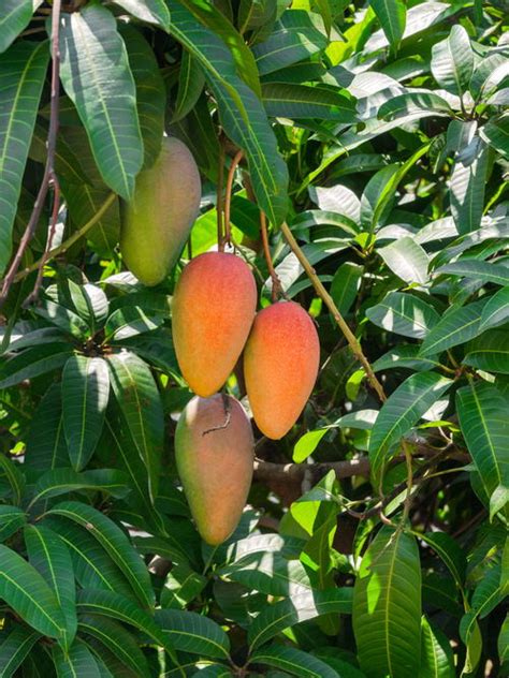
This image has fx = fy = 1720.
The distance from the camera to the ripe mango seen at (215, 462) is 1.5 meters.
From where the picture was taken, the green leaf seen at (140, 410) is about 1.7 meters away.
